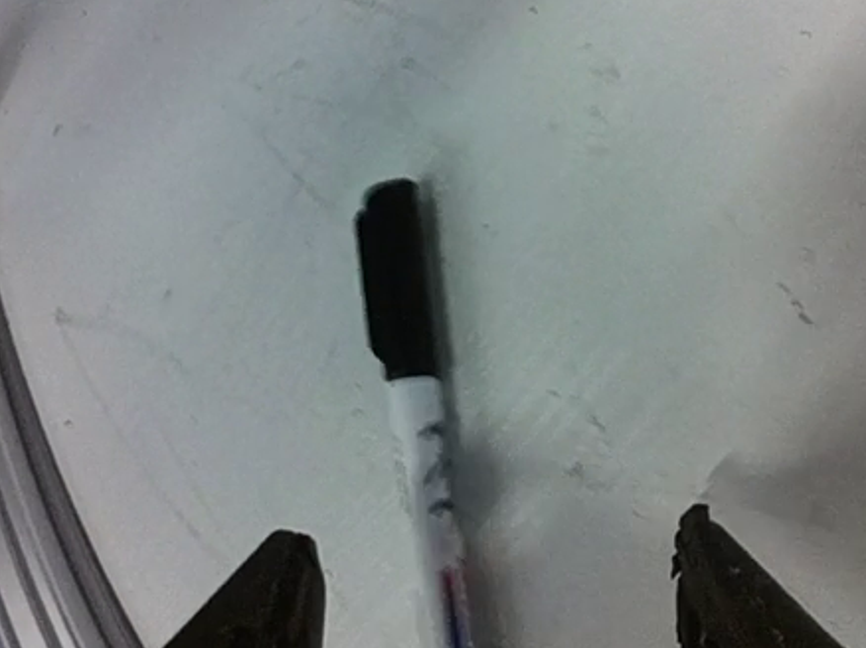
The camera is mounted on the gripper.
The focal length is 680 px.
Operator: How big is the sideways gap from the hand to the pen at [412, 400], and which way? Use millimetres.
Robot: 18 to the left
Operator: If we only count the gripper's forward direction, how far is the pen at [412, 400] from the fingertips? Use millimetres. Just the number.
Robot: 43
